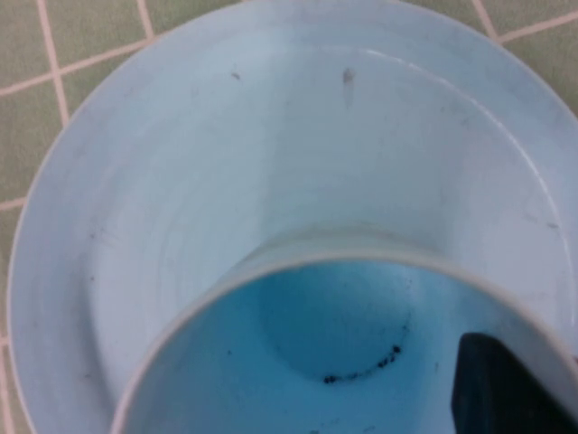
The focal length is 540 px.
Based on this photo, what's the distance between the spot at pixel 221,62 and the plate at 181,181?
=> 48 mm.
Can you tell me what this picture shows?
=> It is a close view from above of a blue cup on a pale blue plate, with a dark gripper part at the lower right.
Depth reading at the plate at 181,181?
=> 206 mm.
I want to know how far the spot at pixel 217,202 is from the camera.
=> 203 mm.
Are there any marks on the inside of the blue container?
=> Yes, there is a curved line of dark specks near the bottom, plus a few scattered dots.
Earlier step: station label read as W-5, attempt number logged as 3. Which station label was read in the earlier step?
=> W-5
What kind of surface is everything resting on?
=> It is a greenish-grey surface with a grid of pale pinkish lines.
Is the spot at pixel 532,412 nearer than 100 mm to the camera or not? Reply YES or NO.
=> YES.
